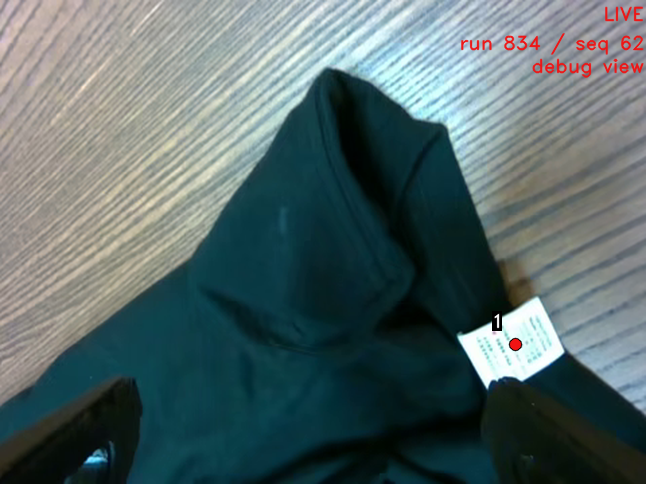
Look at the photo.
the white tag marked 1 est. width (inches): 1.5
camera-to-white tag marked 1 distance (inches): 7.0
